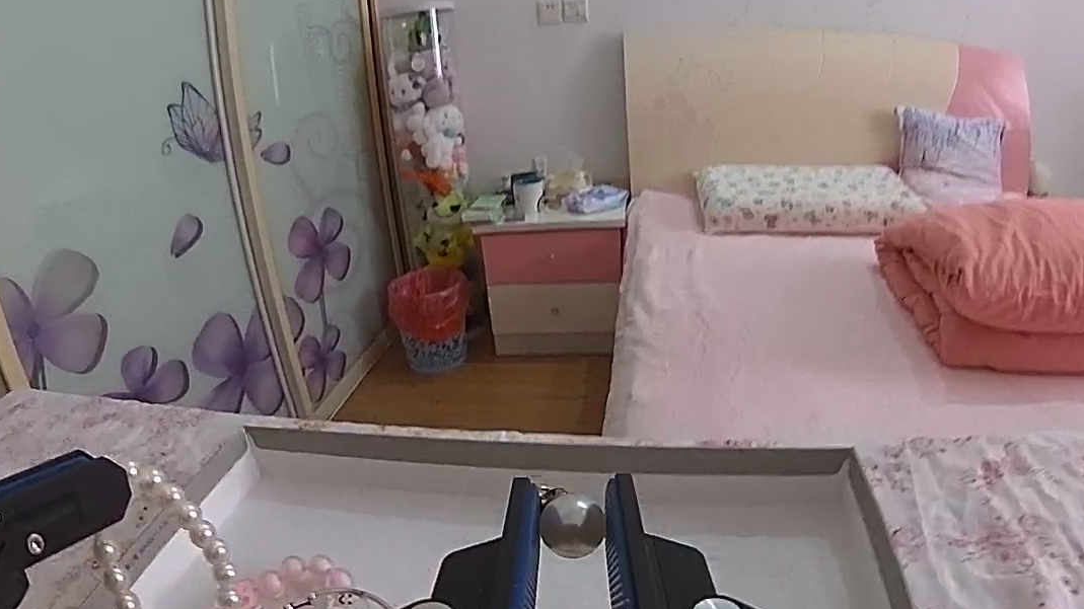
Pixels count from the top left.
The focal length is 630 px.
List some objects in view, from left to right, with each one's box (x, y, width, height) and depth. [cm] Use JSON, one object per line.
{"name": "pink nightstand", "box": [472, 209, 154, 146], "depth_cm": 192.3}
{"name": "floral pillow", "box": [697, 165, 229, 70], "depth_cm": 163.5}
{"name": "floral pillow", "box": [897, 106, 108, 99], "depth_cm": 170.6}

